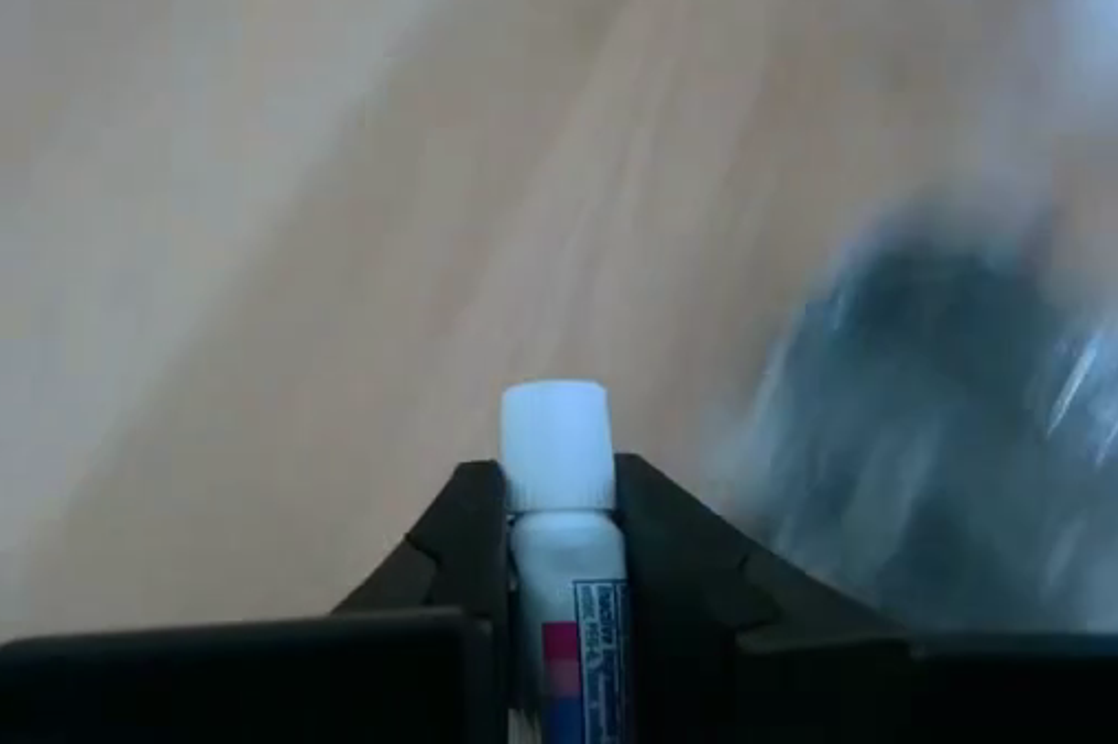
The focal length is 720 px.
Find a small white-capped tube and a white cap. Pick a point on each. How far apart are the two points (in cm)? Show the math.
Small white-capped tube: at (560, 591), depth: about 7.9 cm
White cap: at (557, 441), depth: about 9.0 cm
Gap in the image plane: about 1.5 cm
Depth gap = 9.0 - 7.9 = 1.1 cm
Distance = sqrt(gap in the image plane^2 + depth gap^2) = sqrt(1.5^2 + 1.1^2) = 1.9 cm
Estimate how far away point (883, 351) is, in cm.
17.4
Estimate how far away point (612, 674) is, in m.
0.078
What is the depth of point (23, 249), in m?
0.142
